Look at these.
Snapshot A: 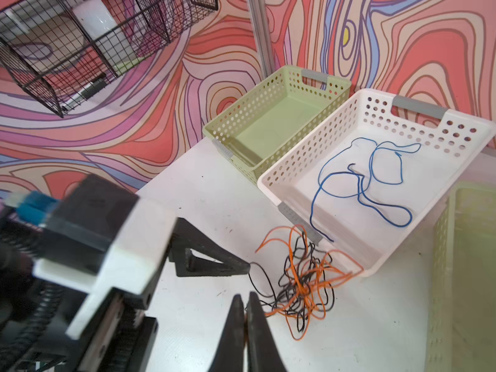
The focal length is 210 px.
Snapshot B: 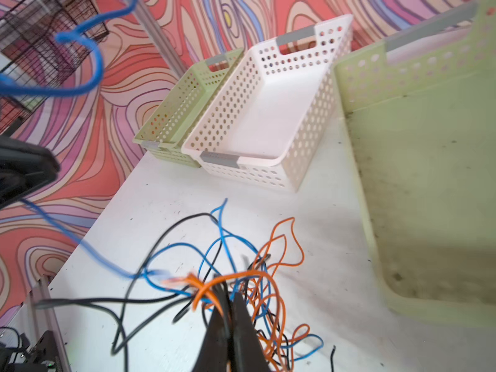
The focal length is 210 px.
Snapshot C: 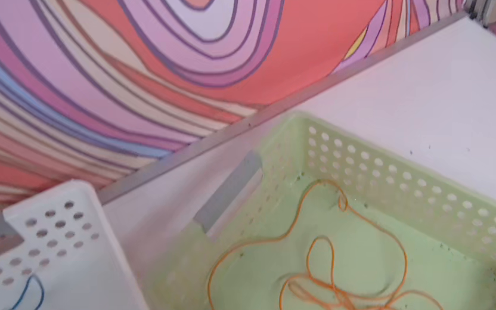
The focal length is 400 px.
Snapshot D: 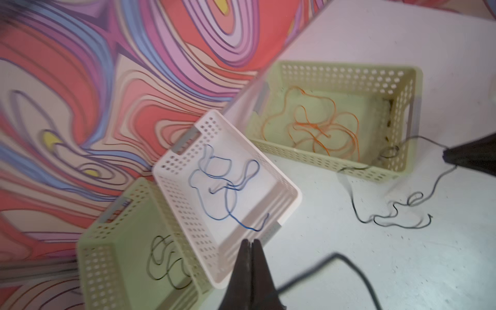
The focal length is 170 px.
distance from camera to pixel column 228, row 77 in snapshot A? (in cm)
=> Approx. 65.5 cm.
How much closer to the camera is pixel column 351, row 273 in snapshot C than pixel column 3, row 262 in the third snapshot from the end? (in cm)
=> 8.0 cm.
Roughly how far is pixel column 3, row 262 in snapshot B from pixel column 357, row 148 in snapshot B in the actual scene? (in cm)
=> Approx. 80.0 cm.
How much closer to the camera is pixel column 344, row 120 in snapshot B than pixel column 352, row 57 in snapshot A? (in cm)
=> 25.2 cm.
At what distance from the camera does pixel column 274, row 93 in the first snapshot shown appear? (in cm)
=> Approx. 59.1 cm.
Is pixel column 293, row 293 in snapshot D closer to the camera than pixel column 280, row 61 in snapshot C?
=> Yes.
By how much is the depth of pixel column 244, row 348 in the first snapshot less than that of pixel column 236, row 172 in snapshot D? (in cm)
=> 37.0 cm.
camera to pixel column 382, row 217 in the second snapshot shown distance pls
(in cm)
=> Approx. 24.8 cm.
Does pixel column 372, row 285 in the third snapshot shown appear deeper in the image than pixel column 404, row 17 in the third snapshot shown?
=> No.
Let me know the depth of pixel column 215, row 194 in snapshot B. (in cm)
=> Approx. 38.8 cm.
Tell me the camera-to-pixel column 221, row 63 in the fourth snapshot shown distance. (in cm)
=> Approx. 48.0 cm.
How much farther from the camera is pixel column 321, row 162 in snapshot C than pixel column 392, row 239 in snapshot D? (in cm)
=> 11.6 cm.
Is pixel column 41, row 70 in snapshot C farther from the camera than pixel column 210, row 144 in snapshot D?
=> No.
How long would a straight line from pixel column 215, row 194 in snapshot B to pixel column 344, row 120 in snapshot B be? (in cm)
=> Approx. 23.9 cm.
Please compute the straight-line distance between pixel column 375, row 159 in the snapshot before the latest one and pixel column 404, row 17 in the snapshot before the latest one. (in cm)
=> Approx. 32.4 cm.
